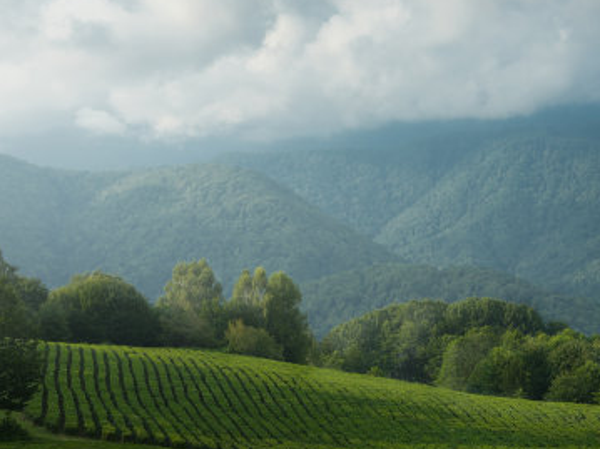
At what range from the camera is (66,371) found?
77464 millimetres

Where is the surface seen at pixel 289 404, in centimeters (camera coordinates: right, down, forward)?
(-108, 2060, 7350)

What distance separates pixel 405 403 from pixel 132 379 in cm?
3318

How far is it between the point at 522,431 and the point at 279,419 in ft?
84.9

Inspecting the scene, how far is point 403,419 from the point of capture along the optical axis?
7077cm

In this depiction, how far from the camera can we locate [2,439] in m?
49.2

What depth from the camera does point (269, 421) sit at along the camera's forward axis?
65.8 metres

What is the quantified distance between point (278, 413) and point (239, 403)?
4963 millimetres

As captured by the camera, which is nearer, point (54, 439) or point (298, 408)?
point (54, 439)

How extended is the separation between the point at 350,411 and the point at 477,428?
13.9 metres

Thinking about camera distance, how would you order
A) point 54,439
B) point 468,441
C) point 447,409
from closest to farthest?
point 54,439 < point 468,441 < point 447,409

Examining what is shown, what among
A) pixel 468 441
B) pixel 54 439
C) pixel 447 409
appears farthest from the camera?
pixel 447 409

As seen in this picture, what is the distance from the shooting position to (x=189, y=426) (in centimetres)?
6013

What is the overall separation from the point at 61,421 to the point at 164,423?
8.98 meters

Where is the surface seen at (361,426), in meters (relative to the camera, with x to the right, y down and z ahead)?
(6.43, 20.81, 66.10)

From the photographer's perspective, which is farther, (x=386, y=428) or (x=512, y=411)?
(x=512, y=411)

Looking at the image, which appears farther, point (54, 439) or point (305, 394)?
point (305, 394)

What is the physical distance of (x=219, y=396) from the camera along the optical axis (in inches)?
2908

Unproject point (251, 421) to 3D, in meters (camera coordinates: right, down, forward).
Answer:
(-4.81, 19.79, 64.87)

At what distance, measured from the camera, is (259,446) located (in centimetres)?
5399

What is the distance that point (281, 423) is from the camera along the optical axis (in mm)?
65495

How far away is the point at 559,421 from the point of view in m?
75.0

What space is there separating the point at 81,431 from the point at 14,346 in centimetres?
923
